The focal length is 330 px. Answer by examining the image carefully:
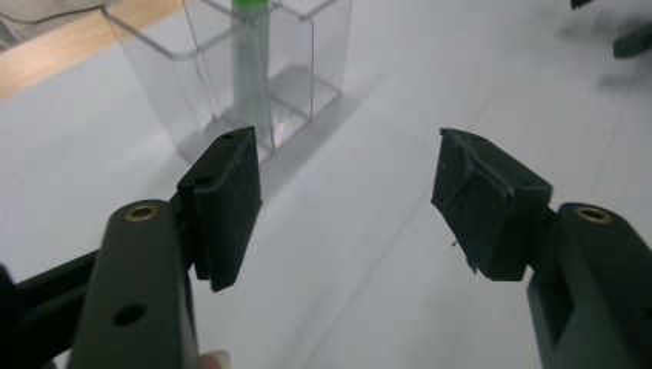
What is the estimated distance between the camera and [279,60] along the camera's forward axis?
0.190 m

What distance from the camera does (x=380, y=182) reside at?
0.230 m

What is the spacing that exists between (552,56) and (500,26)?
6.0 cm

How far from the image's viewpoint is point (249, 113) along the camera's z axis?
0.654 ft

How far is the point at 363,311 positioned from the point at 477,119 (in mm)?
178

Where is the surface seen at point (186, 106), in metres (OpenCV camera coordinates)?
(-0.070, -0.039, 0.166)

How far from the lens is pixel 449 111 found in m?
0.269

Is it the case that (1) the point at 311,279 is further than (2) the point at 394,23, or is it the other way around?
(2) the point at 394,23

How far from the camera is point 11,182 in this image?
0.219 m

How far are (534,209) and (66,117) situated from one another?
1.017ft

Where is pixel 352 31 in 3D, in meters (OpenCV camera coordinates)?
(0.027, -0.153, 0.333)

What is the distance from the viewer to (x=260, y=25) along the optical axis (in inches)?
6.39

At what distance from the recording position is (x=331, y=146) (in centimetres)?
24.7

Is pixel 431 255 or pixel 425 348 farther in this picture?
pixel 431 255

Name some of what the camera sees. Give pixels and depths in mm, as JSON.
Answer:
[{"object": "holder", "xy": [231, 69], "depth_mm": 164}]

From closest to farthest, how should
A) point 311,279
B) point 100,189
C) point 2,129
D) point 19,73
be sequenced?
point 311,279 < point 100,189 < point 2,129 < point 19,73

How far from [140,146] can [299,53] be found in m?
0.136

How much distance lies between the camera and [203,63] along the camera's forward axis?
0.490 feet
